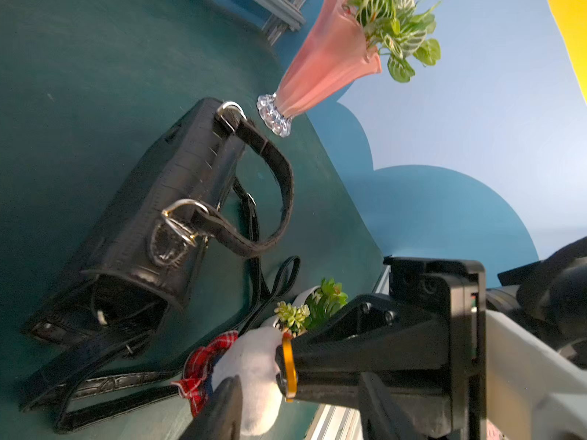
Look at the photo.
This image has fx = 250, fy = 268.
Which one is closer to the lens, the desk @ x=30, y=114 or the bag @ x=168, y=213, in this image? The bag.
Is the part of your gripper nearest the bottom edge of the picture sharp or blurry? Blurry
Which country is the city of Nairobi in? Nairobi is in Kenya.
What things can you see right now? I can see a black handbag, a pink vase with leaves, small green plants, a white object with red plaid fabric, and a black gripper.
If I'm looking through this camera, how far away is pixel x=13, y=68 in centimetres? 23.2 cm.
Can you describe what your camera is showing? A black handbag lies on a dark green surface near a pink vase of leafy plants, while a black gripper reaches toward a white object with red plaid fabric, with a blue and white wall behind.
